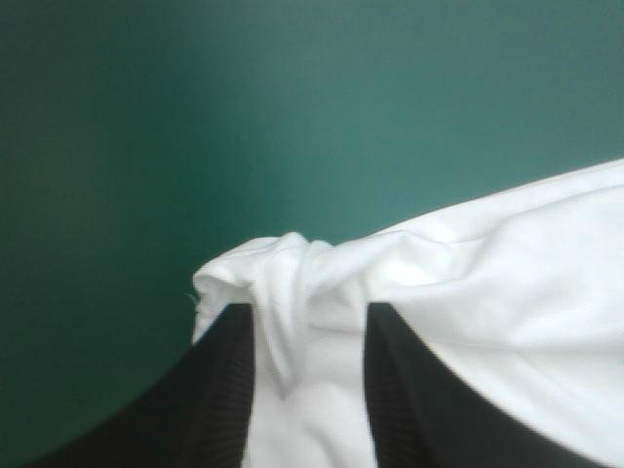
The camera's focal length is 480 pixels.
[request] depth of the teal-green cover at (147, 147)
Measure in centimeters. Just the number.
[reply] 26.7
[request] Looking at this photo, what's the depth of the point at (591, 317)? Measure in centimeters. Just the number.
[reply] 22.2
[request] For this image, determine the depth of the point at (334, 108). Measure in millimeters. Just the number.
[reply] 262
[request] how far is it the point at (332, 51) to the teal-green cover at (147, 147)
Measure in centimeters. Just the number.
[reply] 11.5
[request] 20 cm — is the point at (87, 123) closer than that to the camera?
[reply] no
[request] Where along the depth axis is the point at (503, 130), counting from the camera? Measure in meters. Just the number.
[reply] 0.252
